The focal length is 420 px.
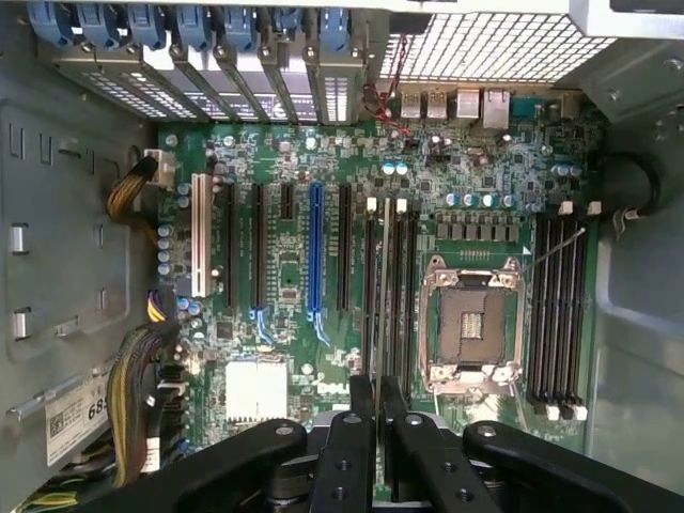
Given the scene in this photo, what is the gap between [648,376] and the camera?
0.840 feet

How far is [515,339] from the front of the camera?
0.311 meters

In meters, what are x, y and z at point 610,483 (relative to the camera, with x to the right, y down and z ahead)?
(0.051, 0.042, 0.079)

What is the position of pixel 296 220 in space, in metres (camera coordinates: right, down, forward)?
(-0.032, -0.029, 0.305)

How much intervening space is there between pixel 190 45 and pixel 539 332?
0.945ft

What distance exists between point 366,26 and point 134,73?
11.5 cm

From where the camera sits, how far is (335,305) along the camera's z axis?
1.015 ft

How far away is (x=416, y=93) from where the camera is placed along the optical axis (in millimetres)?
279

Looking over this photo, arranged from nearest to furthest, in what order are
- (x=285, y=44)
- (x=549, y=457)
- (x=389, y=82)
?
(x=549, y=457) < (x=285, y=44) < (x=389, y=82)

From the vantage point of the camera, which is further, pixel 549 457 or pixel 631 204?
pixel 631 204

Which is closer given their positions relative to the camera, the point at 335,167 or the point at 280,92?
the point at 280,92

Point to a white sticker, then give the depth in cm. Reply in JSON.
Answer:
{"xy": [78, 412], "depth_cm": 23.1}

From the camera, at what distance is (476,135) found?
0.969 ft

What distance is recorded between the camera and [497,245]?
30.6cm

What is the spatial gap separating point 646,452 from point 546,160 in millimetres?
199

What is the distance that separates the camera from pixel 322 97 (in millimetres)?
236

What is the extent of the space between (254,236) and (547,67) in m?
0.211

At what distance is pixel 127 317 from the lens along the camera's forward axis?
10.98 inches
